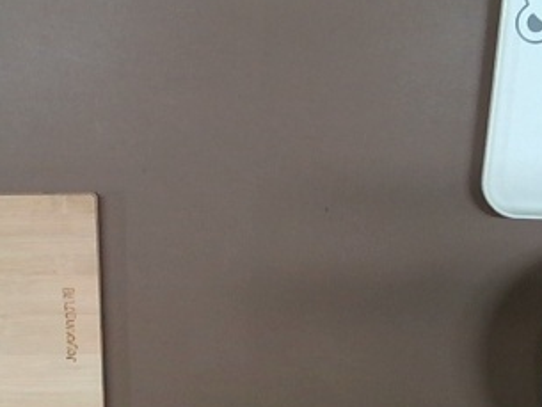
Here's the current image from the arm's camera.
Q1. What's the depth to the surface at x=219, y=128?
A1. about 608 mm

Q2. Check whether the distance from the camera to the surface at x=308, y=283 exceeds 300 mm. Reply YES or NO.
A2. YES

Q3. In this picture, how far from the camera is the surface at x=432, y=84?
A3. about 625 mm

Q4. How much distance lies between the surface at x=516, y=52 and the surface at x=308, y=283, point to point?
A4. about 273 mm

Q5. Is the surface at x=311, y=134 more distant from the camera than 300 mm? Reply YES or NO.
A5. YES

Q6. please estimate depth for the surface at x=500, y=379
A6. about 675 mm

